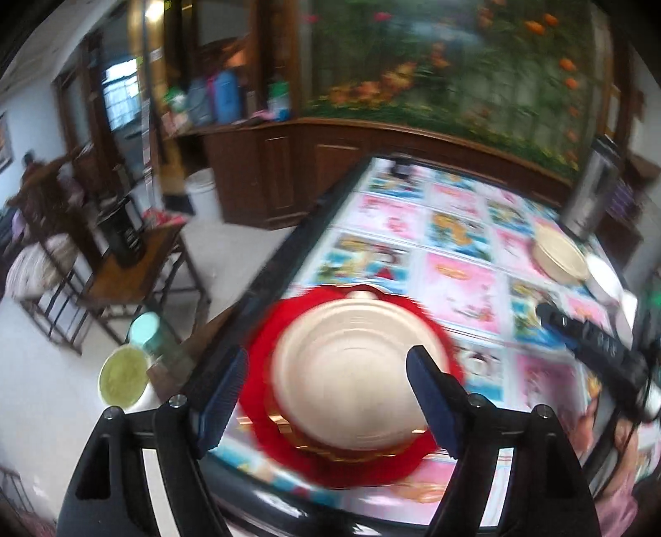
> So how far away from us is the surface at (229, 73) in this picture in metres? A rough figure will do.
1.14
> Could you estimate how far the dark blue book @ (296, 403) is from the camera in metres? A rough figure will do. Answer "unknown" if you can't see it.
unknown
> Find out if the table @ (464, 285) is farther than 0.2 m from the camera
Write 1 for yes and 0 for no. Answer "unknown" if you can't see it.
1
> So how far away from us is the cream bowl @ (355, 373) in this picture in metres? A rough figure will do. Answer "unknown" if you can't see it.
0.20
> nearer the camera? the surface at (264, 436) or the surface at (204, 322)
surface at (264, 436)
